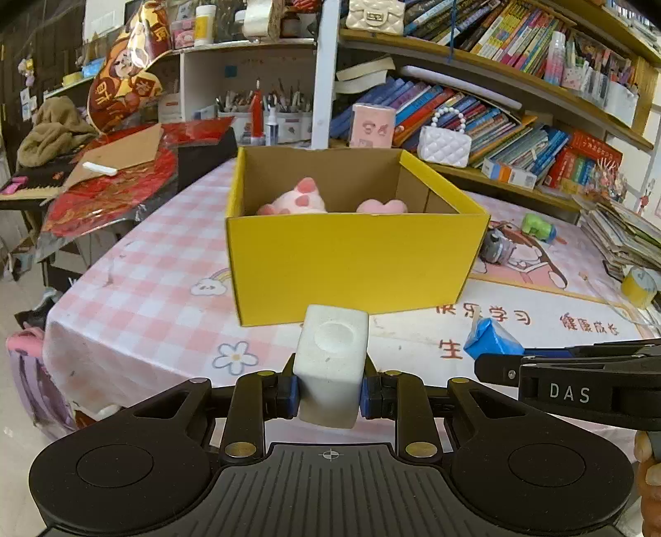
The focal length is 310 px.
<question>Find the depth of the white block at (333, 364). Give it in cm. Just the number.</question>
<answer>11.4</answer>
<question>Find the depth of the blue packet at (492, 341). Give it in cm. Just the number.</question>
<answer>17.6</answer>
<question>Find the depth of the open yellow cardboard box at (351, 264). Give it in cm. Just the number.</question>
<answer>26.2</answer>
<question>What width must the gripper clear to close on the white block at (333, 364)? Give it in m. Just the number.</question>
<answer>0.026</answer>
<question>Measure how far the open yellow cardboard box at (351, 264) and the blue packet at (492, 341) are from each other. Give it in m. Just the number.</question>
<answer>0.132</answer>
